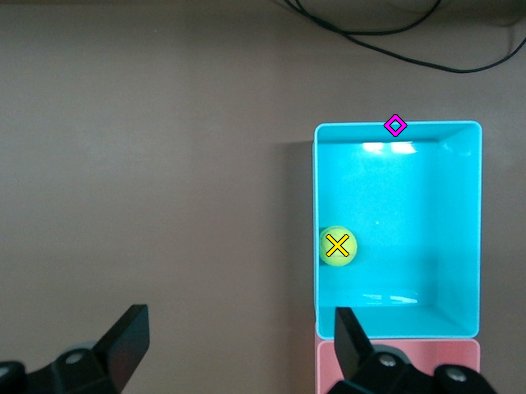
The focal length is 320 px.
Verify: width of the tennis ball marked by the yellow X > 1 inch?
Yes
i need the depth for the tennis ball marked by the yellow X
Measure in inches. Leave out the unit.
19.7
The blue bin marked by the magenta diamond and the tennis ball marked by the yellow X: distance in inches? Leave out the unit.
7.8
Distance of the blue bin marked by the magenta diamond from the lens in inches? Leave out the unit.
17.8
